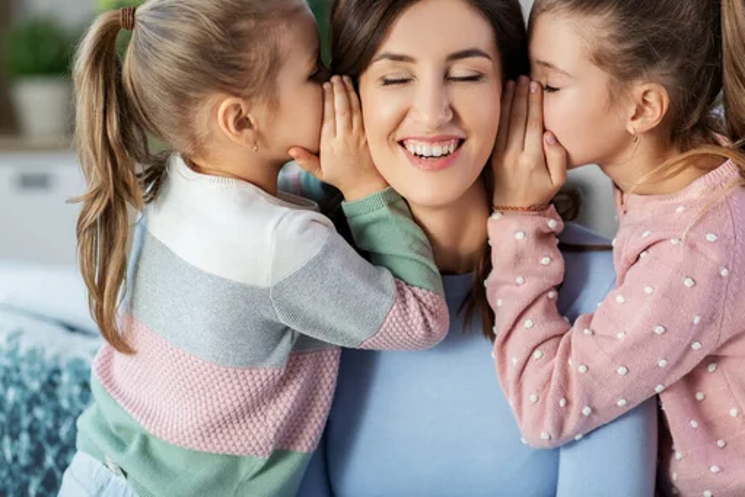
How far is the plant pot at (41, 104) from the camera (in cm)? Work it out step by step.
Edge pixels: (41, 75), (41, 140)
Actual span: about 22.7 cm
Span in pixels = 140 - 75 = 65 px
Focal length: about 1220 px
Depth = focal length * actual span / span in pixels = 1220 * 22.7 / 65 = 426.1 cm
